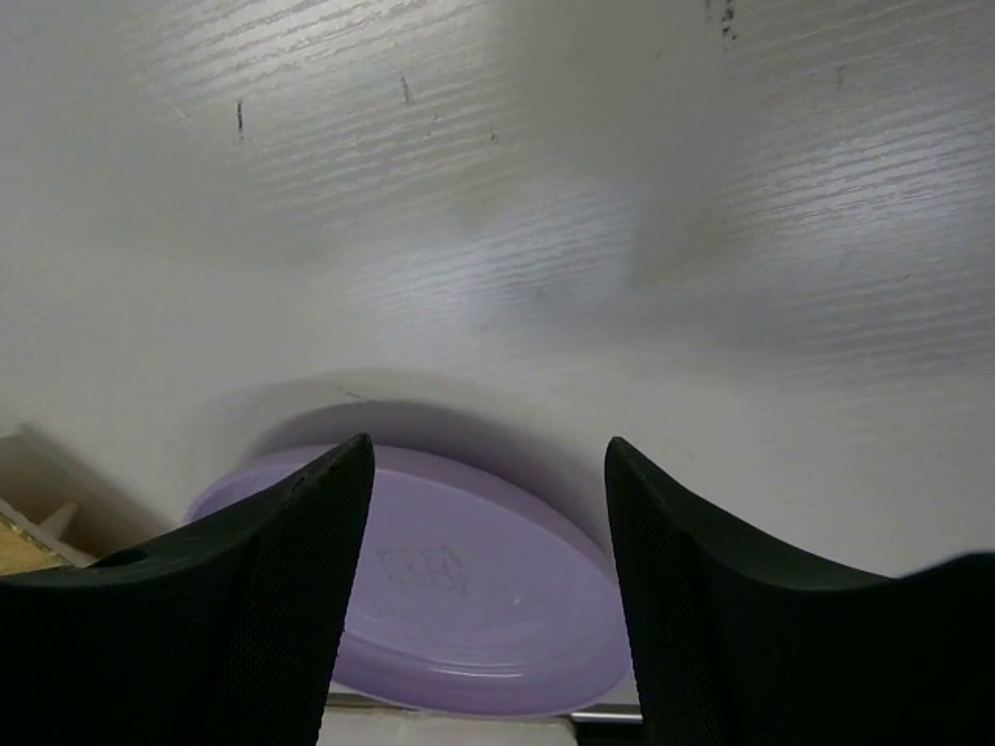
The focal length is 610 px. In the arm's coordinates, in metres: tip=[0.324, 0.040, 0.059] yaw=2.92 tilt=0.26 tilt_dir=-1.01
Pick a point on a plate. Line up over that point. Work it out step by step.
Plate: at (453, 591)
Going straight down, the gripper lands at: (522, 336)
Gap right in the image ≈ -0.030 m
Gap up in the image ≈ -0.151 m
Image right, in the arm's axes = (cos(yaw), sin(yaw)) = (cos(2.92), sin(2.92)) = (-0.976, 0.220)
Image up, in the arm's axes = (-sin(yaw), cos(yaw)) = (-0.220, -0.976)
Move = gap right × image right + gap up × image up = -0.030 × (-0.976, 0.220) + (-0.151) × (-0.220, -0.976) = (0.062, 0.141) m
New position = tip + move = (0.324, 0.040) + (0.062, 0.141) = (0.386, 0.181) m
Distance to move = √(0.062² + 0.141²) = 0.154 m
Lined up before the move (within 0.02 m)? 0.154 ≥ 0.02, so no
